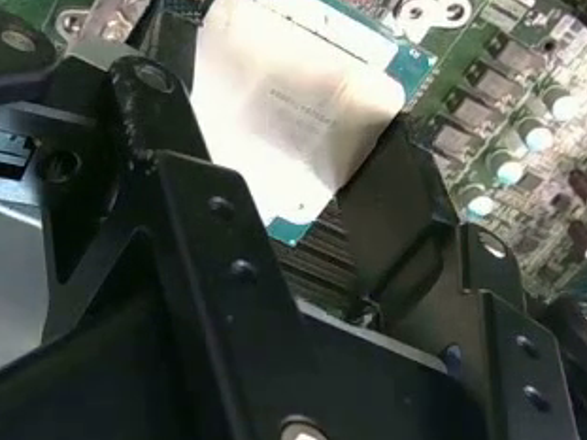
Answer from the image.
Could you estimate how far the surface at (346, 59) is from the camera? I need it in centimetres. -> about 14.2 cm
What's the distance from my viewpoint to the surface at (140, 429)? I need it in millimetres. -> about 70 mm
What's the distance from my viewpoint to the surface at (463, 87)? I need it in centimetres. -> about 23.0 cm
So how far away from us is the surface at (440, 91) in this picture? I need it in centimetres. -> about 23.0 cm
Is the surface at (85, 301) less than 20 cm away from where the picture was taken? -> yes
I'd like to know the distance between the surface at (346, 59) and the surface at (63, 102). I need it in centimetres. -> about 5.8 cm
